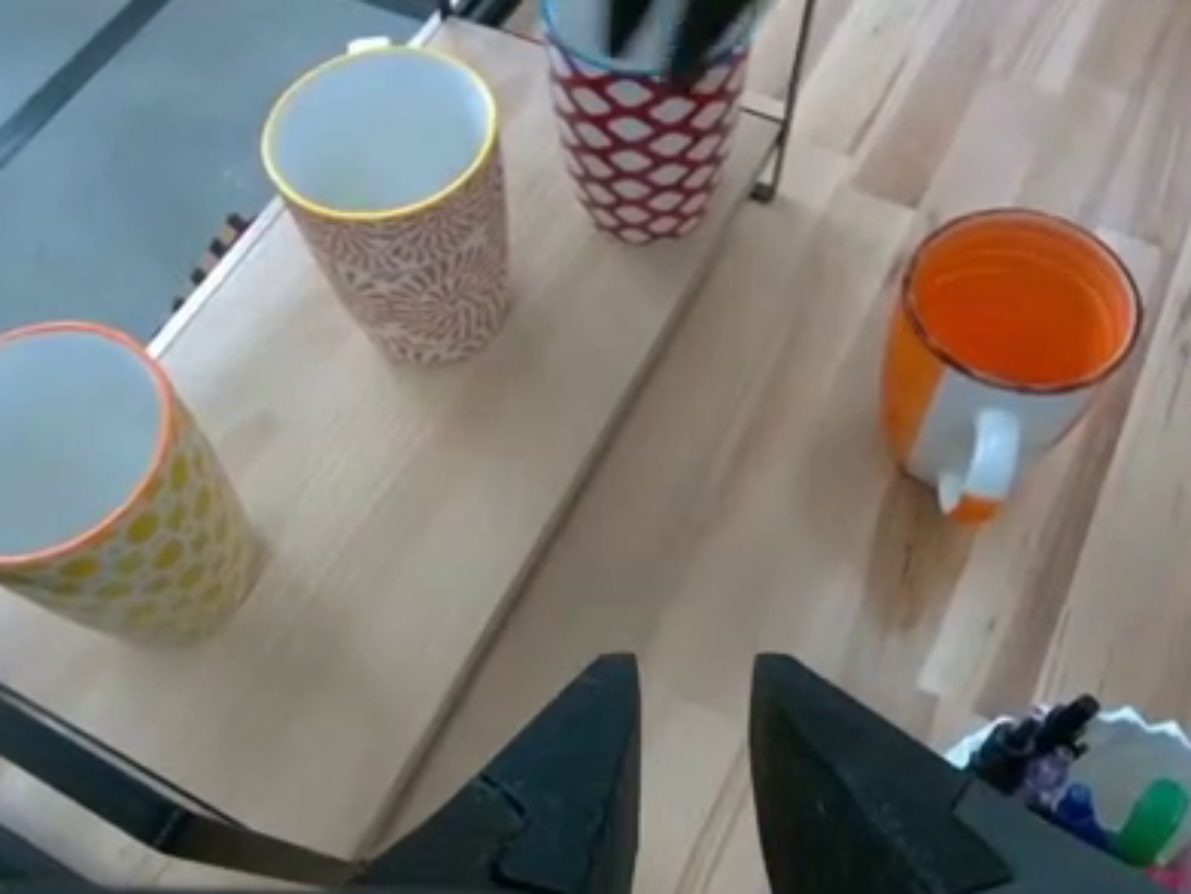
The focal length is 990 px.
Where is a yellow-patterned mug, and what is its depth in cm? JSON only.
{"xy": [50, 472], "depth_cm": 32.0}
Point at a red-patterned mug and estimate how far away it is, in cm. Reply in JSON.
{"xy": [651, 110], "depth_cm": 37.5}
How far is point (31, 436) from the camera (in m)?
0.320
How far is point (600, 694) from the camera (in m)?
0.093
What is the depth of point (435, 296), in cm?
38.1
